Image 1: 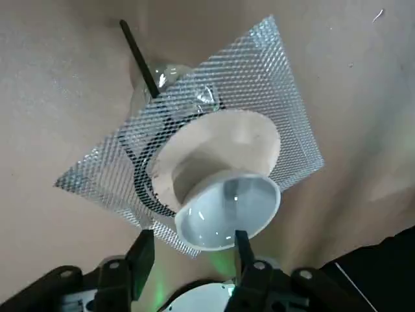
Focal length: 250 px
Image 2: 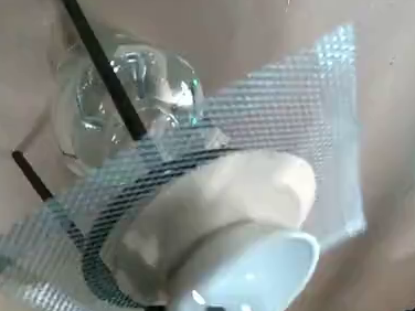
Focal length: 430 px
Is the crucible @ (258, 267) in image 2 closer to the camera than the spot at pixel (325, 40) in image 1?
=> Yes.
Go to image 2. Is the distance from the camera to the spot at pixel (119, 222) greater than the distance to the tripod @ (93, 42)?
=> No.
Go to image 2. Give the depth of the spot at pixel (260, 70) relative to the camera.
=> 11.6 cm.
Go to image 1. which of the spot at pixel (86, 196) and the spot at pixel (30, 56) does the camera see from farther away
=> The spot at pixel (30, 56).
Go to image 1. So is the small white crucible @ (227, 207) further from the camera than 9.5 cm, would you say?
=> Yes.
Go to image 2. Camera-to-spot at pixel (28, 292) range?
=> 12.8 cm.
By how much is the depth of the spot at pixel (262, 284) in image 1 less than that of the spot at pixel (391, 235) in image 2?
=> 51.9 cm.
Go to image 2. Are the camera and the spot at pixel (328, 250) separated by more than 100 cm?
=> No.
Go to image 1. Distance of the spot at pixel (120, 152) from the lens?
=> 12.5 cm.
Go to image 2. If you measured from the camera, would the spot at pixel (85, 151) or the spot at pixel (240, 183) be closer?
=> The spot at pixel (240, 183).
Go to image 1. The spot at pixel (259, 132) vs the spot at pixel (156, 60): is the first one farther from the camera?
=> No.
